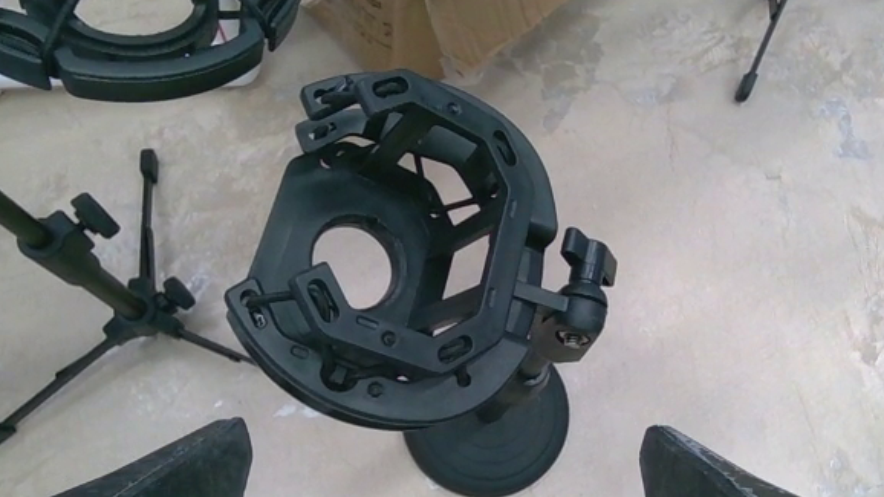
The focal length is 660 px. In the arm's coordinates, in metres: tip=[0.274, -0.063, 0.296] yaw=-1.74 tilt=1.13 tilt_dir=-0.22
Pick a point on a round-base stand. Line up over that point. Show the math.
Round-base stand: pixel (484, 459)
Spot straight below the gripper: (419, 493)
Offset right in the picture ≈ 0.040 m
Offset up in the picture ≈ 0.021 m
Picture right, in the arm's axes = (cos(yaw), sin(yaw)) = (cos(-1.74), sin(-1.74)) = (-0.168, -0.986)
Picture up, in the arm's axes = (-sin(yaw), cos(yaw)) = (0.986, -0.168)
Move = offset right · picture right + offset up · picture up = 0.040 · (-0.168, -0.986) + 0.021 · (0.986, -0.168) = (0.014, -0.043) m
Target = tip + move = (0.274, -0.063) + (0.014, -0.043) = (0.288, -0.106) m
Length of the move = √(0.014² + (-0.043)²) = 0.045 m
Lined up before moving (within 0.02 m)? 0.045 ≥ 0.02, so no
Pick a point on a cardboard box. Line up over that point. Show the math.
Cardboard box: pixel (425, 5)
Spot straight below the gripper: (419, 493)
Offset right in the picture ≈ -0.006 m
Offset up in the picture ≈ 0.262 m
Picture right, in the arm's axes = (cos(yaw), sin(yaw)) = (cos(-1.74), sin(-1.74)) = (-0.168, -0.986)
Picture up, in the arm's axes = (-sin(yaw), cos(yaw)) = (0.986, -0.168)
Move = offset right · picture right + offset up · picture up = -0.006 · (-0.168, -0.986) + 0.262 · (0.986, -0.168) = (0.259, -0.038) m
Target = tip + move = (0.274, -0.063) + (0.259, -0.038) = (0.533, -0.101) m
Length of the move = √(0.259² + (-0.038)²) = 0.262 m
Lined up before moving (within 0.02 m)? 0.262 ≥ 0.02, so no
